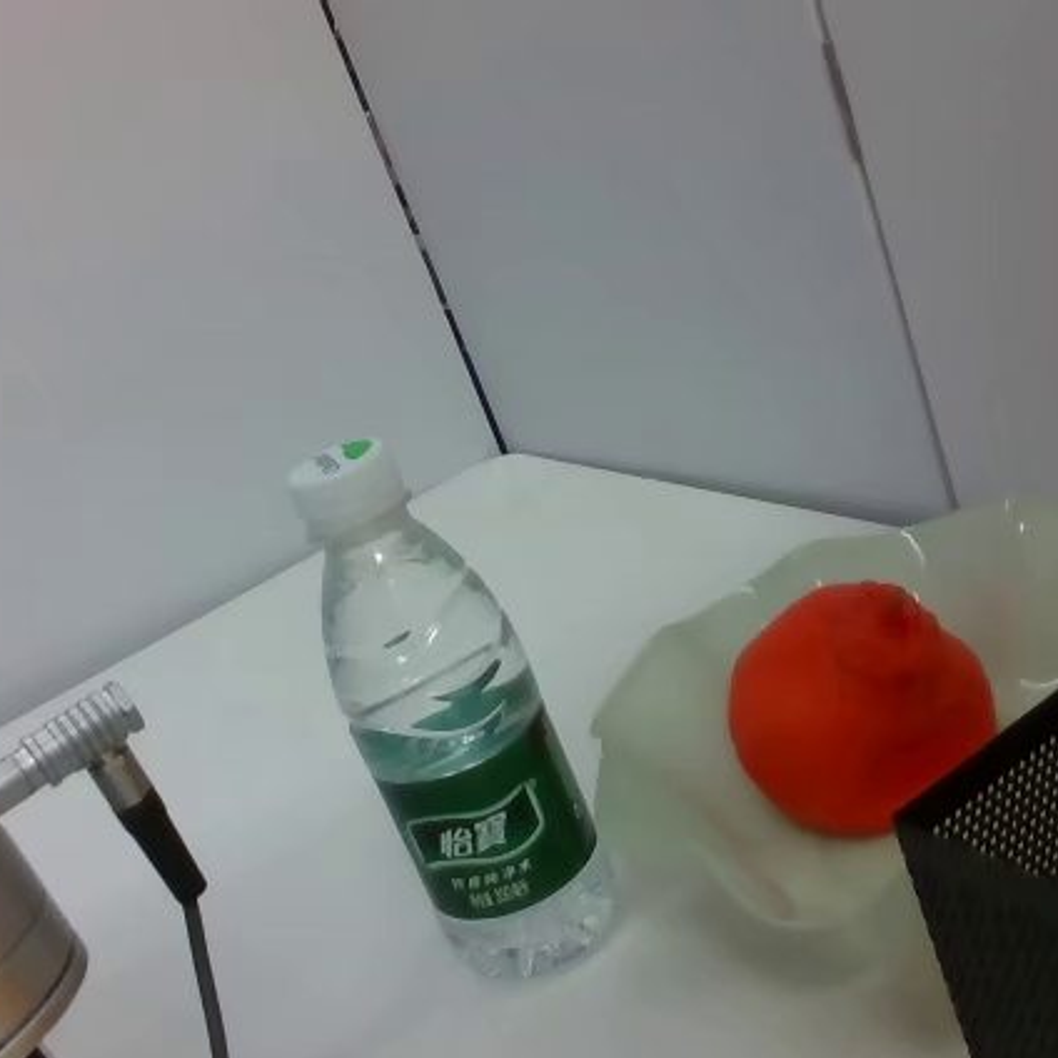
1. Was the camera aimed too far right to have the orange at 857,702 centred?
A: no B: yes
A
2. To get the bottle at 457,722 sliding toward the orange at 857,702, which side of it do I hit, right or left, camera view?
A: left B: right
A
